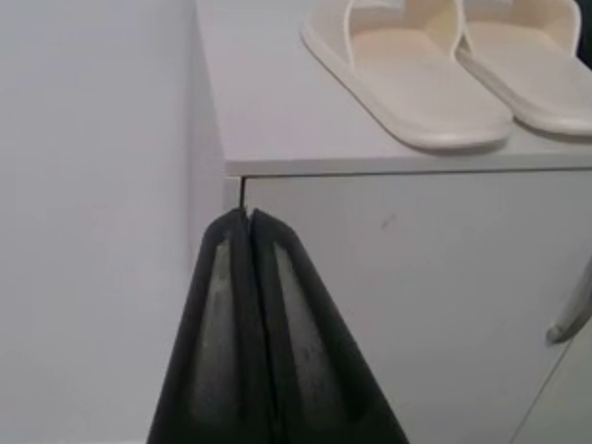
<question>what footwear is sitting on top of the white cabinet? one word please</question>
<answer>slippers</answer>
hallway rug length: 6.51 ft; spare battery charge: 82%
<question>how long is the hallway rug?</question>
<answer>6.51 ft</answer>
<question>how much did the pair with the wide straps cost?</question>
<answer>i can't tell the price from a photo.</answer>
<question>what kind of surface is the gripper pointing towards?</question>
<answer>a white cabinet</answer>
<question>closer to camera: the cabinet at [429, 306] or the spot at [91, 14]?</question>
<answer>The cabinet at [429, 306].</answer>
